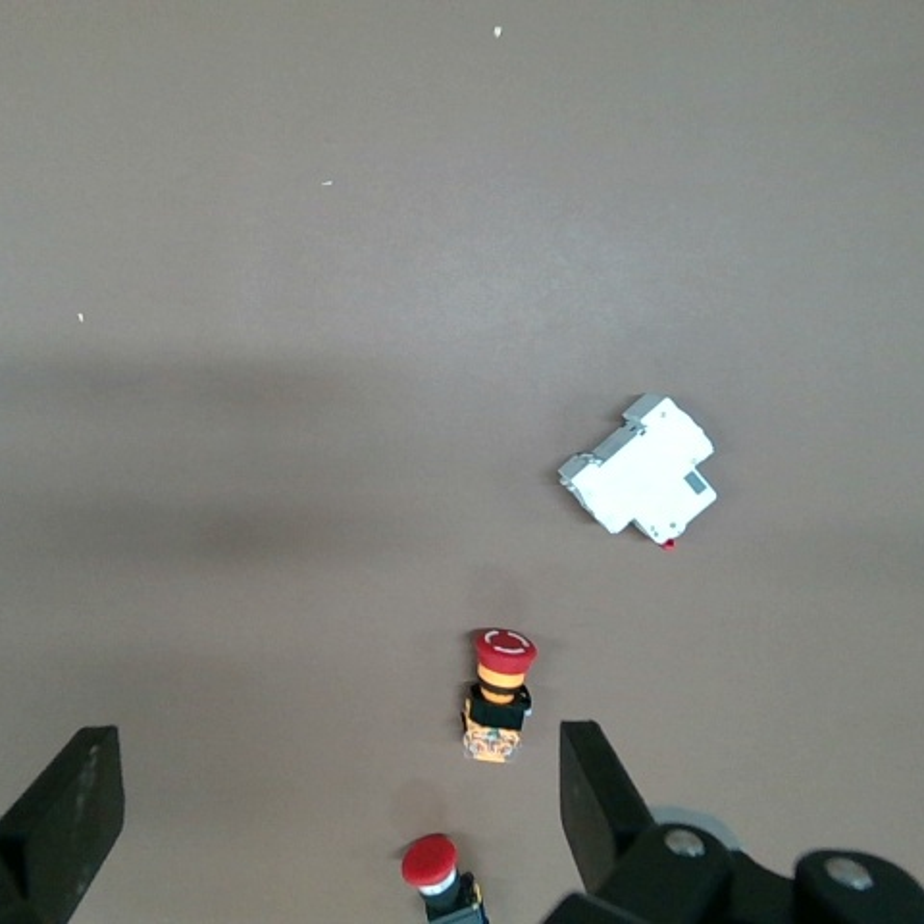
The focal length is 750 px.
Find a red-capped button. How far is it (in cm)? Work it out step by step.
Location: (430, 861)
Opposite edges: (401, 870), (455, 852)
Size in pixels = sqrt((455 - 401)^2 + (870 - 852)^2) = 57 px
Actual size: about 3.8 cm
Distance from the camera = focal length * actual size / size in pixels = 750 * 3.8 / 57 = 50.0 cm
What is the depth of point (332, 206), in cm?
43.5
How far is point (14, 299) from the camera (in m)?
0.44
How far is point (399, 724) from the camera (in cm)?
49.1
